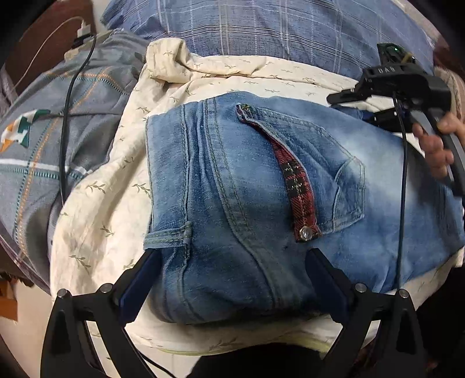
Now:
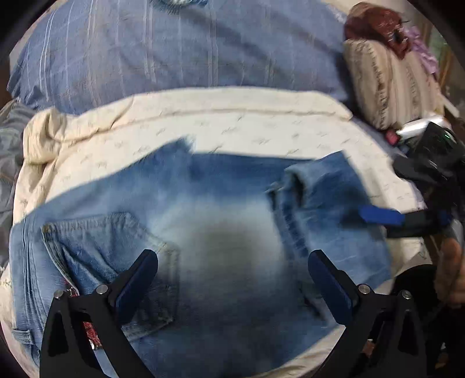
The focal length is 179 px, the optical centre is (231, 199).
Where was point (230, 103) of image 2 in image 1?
hidden
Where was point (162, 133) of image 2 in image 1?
[313, 96]
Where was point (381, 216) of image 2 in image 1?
moved
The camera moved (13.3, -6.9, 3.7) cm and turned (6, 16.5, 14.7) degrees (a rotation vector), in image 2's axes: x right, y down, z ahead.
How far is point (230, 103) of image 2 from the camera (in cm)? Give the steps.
Same point in image 1: hidden, so can't triangulate
Estimated depth ≈ 33.7 cm
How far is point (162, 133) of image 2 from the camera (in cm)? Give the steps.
Same point in image 1: (313, 96)
Lens distortion: too large to triangulate
Estimated depth ≈ 26.4 cm
